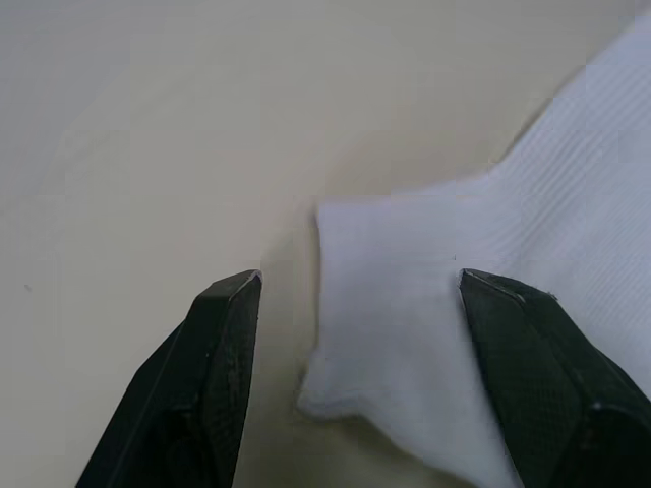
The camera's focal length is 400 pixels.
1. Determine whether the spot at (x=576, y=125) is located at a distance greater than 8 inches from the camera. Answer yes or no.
No.
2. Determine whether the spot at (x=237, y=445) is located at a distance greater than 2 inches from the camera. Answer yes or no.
Yes.
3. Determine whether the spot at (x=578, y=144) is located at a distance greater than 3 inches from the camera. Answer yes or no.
Yes.
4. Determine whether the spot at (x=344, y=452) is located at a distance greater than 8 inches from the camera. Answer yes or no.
No.
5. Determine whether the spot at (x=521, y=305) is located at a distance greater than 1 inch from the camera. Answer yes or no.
Yes.
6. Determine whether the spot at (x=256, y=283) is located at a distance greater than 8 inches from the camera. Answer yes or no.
No.
